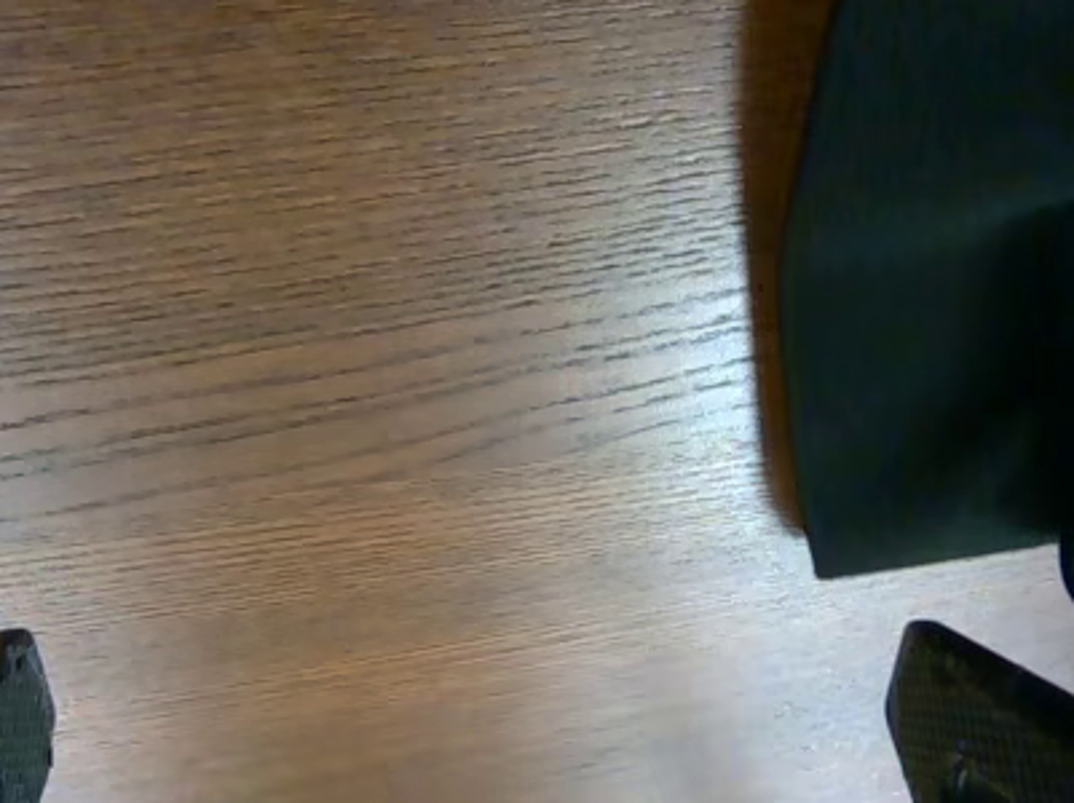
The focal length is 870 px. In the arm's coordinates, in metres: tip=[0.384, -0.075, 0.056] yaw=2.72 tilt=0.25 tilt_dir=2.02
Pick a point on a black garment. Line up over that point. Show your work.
Black garment: at (1059, 212)
Going straight down, the gripper lands at: (397, 341)
Gap right in the image ≈ 0.114 m
Gap up in the image ≈ 0.019 m
Image right, in the arm's axes = (cos(yaw), sin(yaw)) = (cos(2.72), sin(2.72)) = (-0.912, 0.409)
Image up, in the arm's axes = (-sin(yaw), cos(yaw)) = (-0.409, -0.912)
Move = gap right * image right + gap up * image up = 0.114 * (-0.912, 0.409) + 0.019 * (-0.409, -0.912) = (-0.112, 0.029) m
New position = tip + move = (0.384, -0.075) + (-0.112, 0.029) = (0.272, -0.046) m
Distance to move = sqrt((-0.112)^2 + 0.029^2) = 0.116 m
Lined up already (within 0.02 m)? 0.116 >= 0.02, so no
